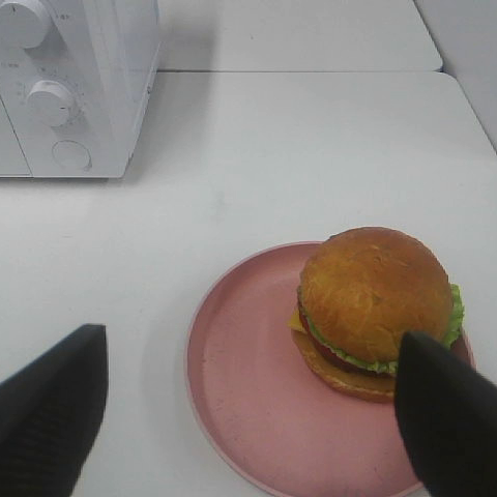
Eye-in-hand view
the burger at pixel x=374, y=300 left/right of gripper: Right.
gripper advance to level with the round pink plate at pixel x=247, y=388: 20.4 centimetres.
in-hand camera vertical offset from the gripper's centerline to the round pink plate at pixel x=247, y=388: Down by 16.5 centimetres.
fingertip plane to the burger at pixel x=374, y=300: 18.0 centimetres.
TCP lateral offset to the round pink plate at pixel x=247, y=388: Left by 0.3 centimetres.
